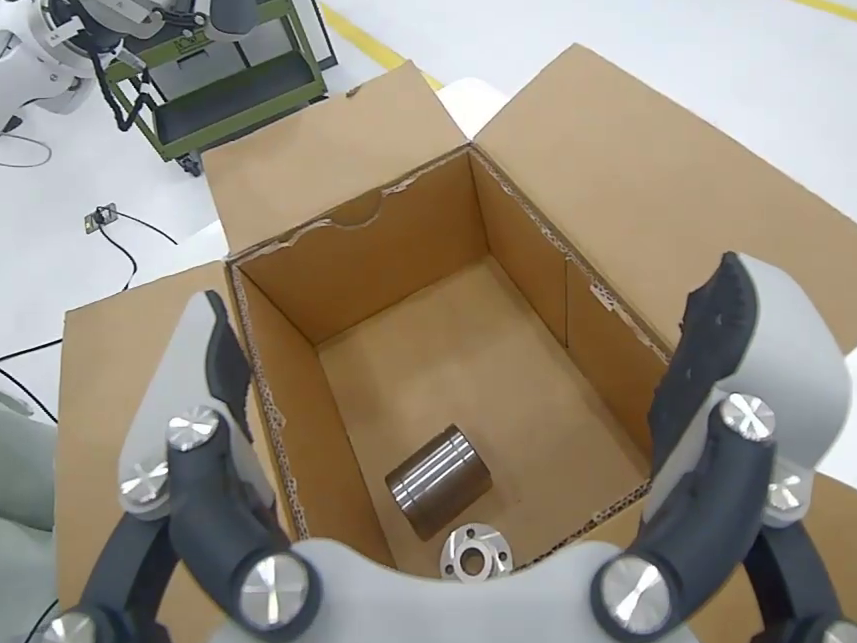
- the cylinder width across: 7.1 cm.
